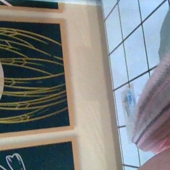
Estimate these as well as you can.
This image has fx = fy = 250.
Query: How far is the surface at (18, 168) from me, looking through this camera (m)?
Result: That's 0.670 m.
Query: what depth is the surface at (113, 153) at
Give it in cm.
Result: Around 73.0 cm.
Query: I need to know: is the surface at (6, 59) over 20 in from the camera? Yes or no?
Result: Yes.
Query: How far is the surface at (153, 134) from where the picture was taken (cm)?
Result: The camera is 9.9 cm from the surface at (153, 134).
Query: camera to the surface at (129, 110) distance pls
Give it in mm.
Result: It's 587 mm away.
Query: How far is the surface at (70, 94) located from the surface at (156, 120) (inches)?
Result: roughly 25.7 in
